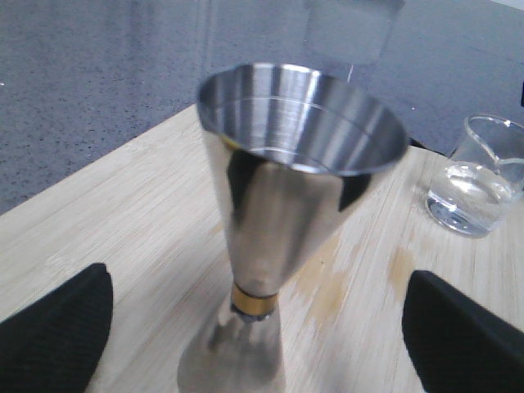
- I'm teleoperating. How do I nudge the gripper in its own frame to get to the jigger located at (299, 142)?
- 1.1 centimetres to the right, then 4.2 centimetres up, then 1.0 centimetres forward
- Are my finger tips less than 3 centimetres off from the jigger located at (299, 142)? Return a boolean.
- false
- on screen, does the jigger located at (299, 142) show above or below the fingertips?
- above
